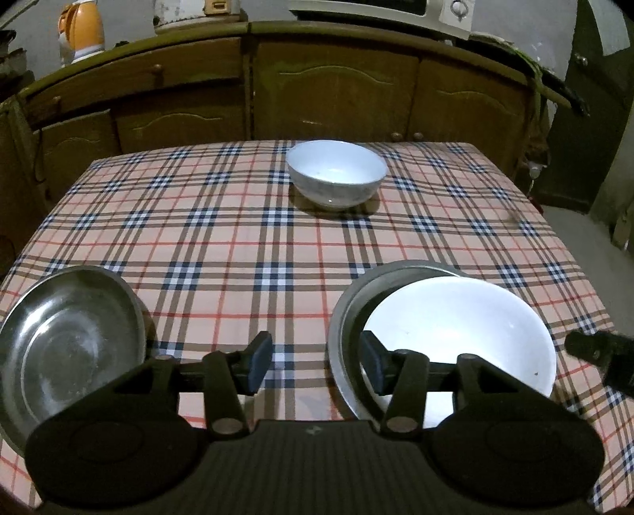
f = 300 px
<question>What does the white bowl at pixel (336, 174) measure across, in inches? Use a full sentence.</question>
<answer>The white bowl at pixel (336, 174) is roughly 4.0 in across.</answer>
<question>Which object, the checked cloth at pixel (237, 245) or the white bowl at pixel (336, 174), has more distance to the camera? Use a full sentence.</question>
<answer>Of the checked cloth at pixel (237, 245) and the white bowl at pixel (336, 174), the camera is farther from the white bowl.</answer>
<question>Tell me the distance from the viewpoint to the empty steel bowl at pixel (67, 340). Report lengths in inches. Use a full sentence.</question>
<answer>Measured from the camera, the empty steel bowl at pixel (67, 340) is 7.8 in away.</answer>
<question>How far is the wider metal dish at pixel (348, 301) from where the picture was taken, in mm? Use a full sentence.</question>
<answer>The distance between the lens and the wider metal dish at pixel (348, 301) is 231 mm.</answer>
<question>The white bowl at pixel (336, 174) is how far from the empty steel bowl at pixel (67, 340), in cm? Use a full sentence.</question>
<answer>The direct distance between the empty steel bowl at pixel (67, 340) and the white bowl at pixel (336, 174) works out to 36.5 cm.</answer>
